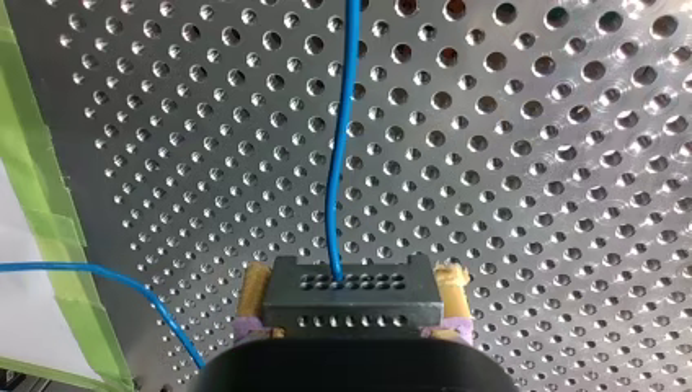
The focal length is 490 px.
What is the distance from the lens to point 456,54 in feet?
0.71

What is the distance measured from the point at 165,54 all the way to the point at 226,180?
0.245 feet

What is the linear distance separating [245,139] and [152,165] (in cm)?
6.8

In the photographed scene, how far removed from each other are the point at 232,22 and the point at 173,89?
0.05 meters

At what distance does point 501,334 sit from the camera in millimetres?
314

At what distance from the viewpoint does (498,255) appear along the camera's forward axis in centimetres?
27.6

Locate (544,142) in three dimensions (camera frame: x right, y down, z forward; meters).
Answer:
(0.092, -0.031, 0.230)

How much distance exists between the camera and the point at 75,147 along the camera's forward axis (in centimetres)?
29.3

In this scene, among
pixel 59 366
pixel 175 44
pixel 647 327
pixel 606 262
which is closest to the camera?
pixel 175 44

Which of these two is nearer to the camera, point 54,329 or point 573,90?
point 573,90

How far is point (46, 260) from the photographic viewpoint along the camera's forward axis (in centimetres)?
36.8

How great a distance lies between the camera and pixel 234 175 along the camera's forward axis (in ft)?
0.92

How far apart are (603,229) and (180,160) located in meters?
0.23

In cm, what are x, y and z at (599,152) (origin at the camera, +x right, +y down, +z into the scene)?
(11.6, -2.6, 22.8)

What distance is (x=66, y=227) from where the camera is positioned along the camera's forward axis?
1.115 feet

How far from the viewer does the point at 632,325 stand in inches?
11.35

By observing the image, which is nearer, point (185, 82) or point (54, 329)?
point (185, 82)

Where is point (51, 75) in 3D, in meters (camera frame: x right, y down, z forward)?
(-0.159, -0.072, 0.265)

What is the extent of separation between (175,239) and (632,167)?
26.8cm

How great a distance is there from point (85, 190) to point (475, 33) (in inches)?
9.90

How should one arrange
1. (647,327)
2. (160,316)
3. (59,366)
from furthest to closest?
(59,366) → (160,316) → (647,327)

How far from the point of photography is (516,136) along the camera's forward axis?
23.1 cm

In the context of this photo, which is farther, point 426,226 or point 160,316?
point 160,316
